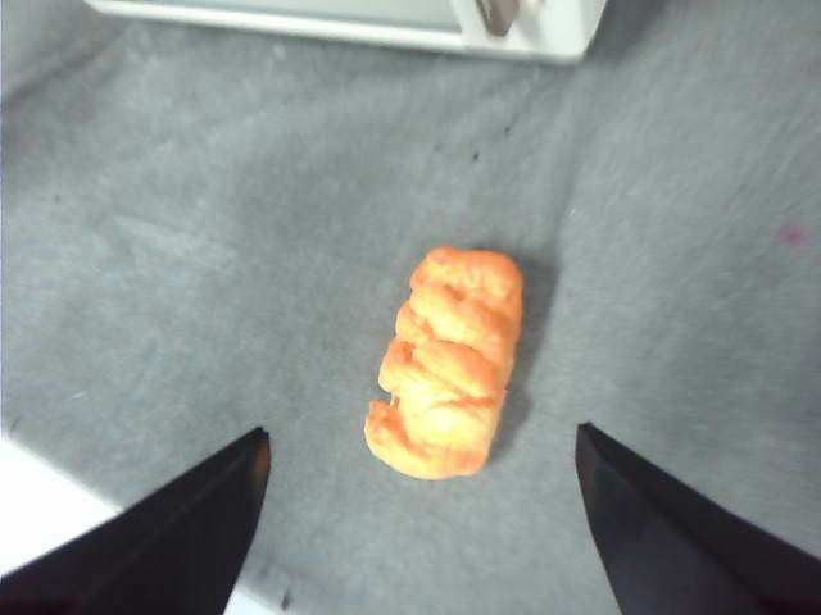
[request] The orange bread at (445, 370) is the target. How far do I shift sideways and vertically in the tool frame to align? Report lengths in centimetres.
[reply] Move 1.0 centimetres right and 4.5 centimetres down.
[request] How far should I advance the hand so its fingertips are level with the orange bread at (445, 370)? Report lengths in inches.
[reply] Roughly 4.7 inches.
